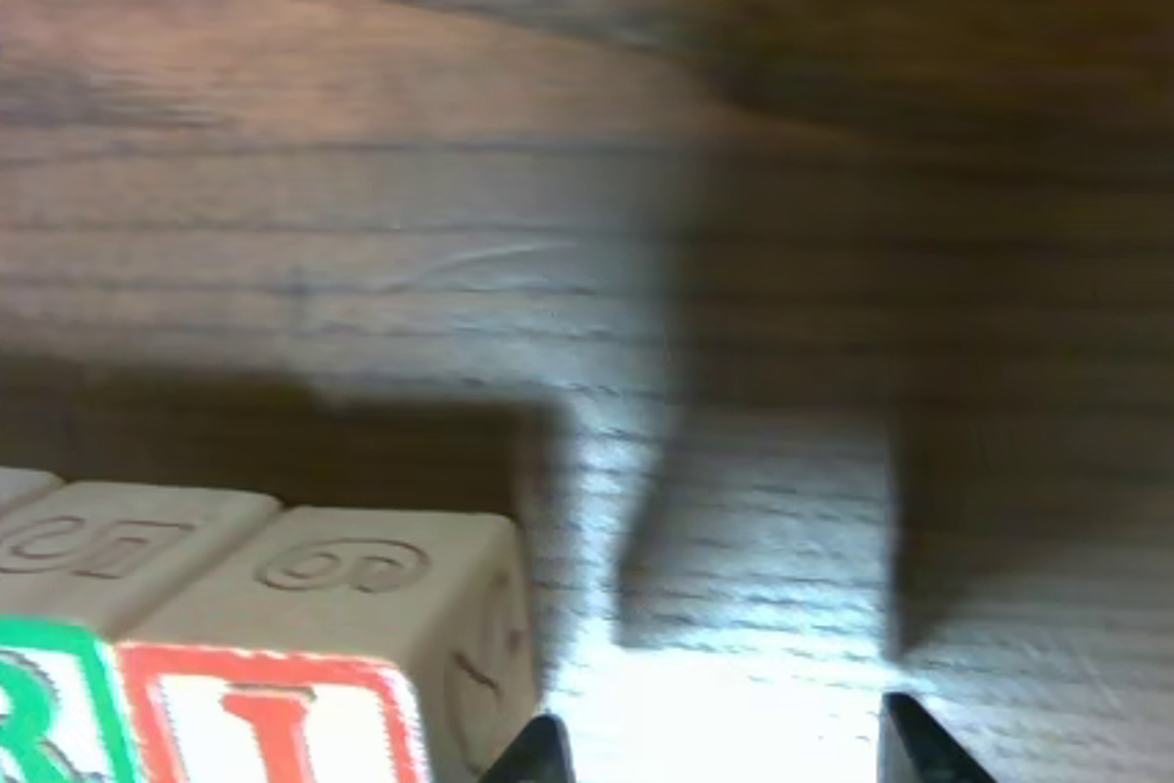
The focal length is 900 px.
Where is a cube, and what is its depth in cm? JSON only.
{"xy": [332, 679], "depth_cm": 8.0}
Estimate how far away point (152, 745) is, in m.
0.09
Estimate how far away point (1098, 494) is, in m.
0.09
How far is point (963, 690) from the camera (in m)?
0.10
